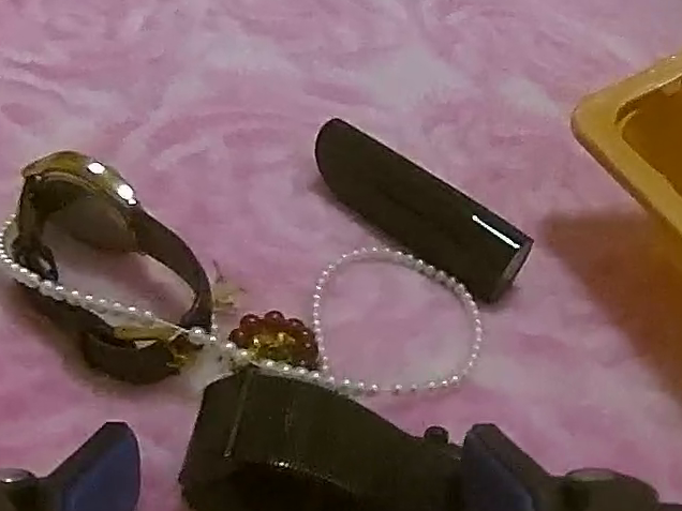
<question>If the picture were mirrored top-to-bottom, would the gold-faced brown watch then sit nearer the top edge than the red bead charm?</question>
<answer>no</answer>
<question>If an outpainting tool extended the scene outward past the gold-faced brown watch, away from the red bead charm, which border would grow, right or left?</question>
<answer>left</answer>
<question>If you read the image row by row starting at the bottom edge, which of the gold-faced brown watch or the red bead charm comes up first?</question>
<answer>the red bead charm</answer>
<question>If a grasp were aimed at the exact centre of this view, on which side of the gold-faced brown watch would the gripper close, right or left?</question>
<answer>right</answer>
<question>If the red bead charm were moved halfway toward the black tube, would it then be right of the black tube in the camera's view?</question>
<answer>no</answer>
